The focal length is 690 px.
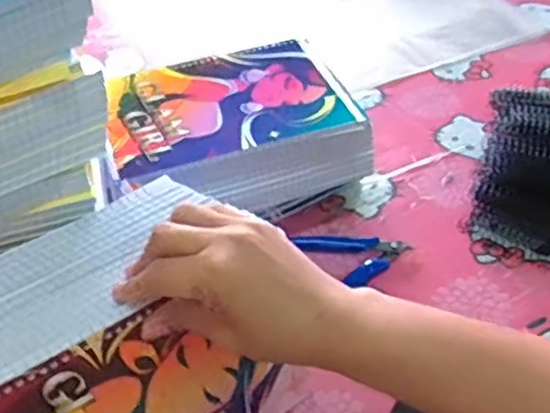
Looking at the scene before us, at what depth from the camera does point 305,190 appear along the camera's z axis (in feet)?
1.955

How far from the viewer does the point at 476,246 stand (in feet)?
1.986

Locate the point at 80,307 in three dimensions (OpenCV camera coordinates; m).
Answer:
(-0.113, 0.058, 0.395)

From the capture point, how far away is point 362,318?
0.356m

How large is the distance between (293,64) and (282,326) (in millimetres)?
340

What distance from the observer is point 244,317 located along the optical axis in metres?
0.351

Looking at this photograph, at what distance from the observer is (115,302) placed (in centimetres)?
39.1

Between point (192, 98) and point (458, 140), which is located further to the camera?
point (458, 140)

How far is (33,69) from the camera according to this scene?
0.419 meters

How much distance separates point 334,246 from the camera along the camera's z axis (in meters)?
0.608

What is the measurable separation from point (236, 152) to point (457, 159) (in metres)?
0.260

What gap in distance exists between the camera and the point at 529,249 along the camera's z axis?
1.955 feet

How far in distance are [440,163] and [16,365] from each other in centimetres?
46.7

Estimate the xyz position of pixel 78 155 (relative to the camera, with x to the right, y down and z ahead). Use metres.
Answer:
(-0.128, -0.033, 0.441)

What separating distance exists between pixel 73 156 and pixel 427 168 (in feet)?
1.242

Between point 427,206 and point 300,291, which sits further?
point 427,206

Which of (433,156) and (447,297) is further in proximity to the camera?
(433,156)

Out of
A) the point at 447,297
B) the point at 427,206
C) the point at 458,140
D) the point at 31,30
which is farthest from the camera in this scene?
the point at 458,140

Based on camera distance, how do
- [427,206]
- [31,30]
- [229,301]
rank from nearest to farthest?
1. [229,301]
2. [31,30]
3. [427,206]

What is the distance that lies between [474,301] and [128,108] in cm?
33.3

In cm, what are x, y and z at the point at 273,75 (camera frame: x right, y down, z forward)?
(-0.2, -11.9, 62.2)

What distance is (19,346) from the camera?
374 mm

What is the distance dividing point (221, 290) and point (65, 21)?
0.198 metres
